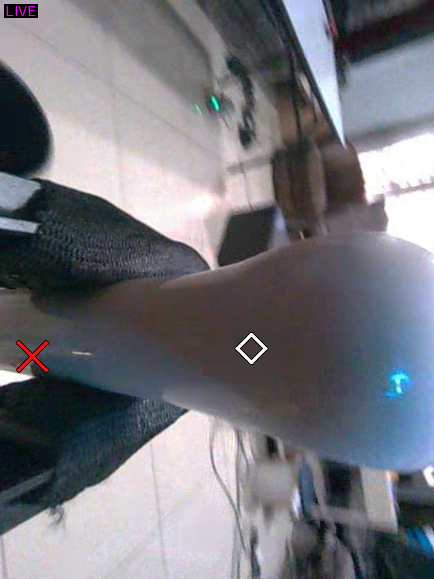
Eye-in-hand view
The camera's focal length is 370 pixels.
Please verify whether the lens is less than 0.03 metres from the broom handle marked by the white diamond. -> Nope
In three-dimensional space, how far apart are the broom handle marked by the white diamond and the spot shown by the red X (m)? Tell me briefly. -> Looks like 0.041 metres.
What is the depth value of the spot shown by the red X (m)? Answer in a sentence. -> The depth is 0.068 metres.
